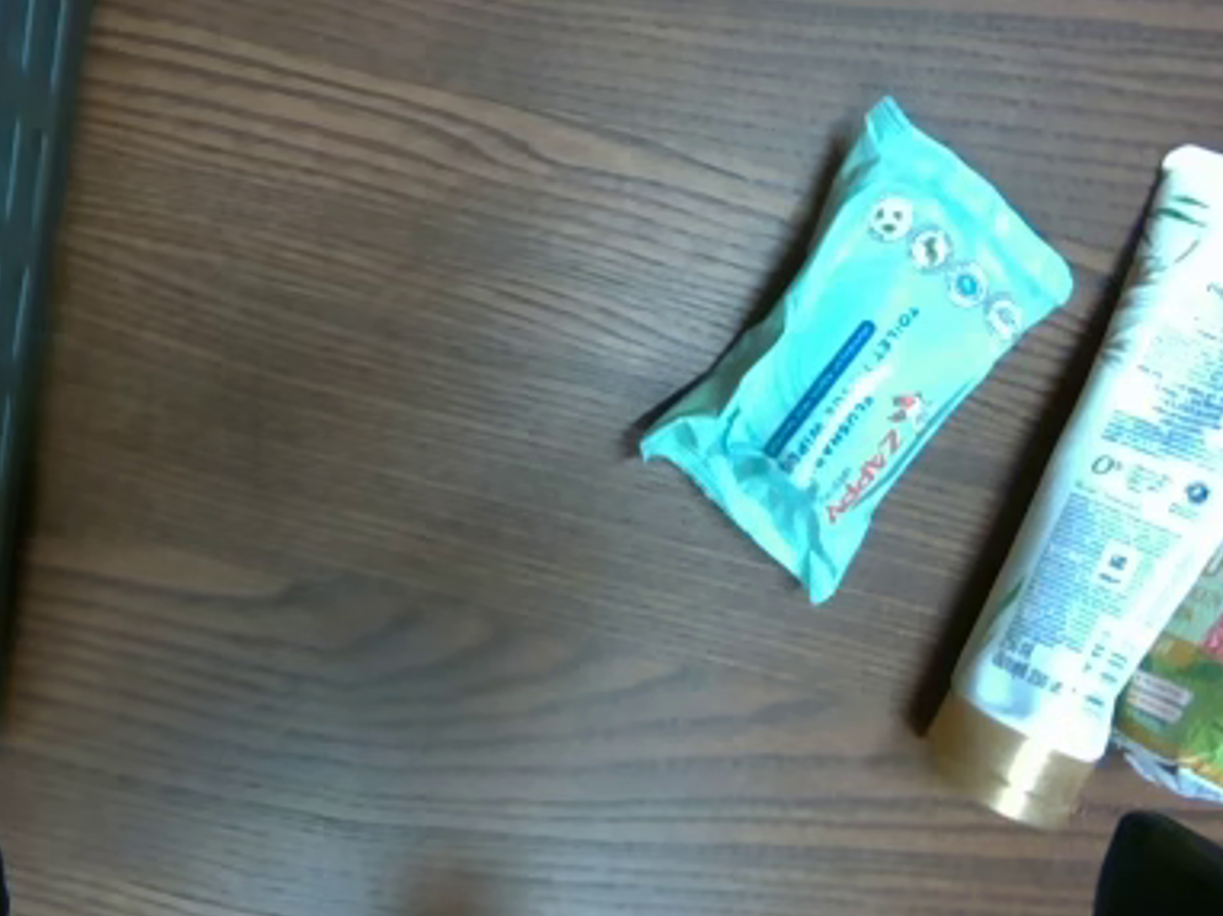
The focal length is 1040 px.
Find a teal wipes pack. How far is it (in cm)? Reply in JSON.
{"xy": [795, 433], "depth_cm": 31.0}
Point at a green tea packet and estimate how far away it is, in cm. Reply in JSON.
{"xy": [1221, 696], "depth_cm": 30.3}
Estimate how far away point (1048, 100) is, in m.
0.33
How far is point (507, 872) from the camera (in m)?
0.36
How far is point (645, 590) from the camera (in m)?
0.35
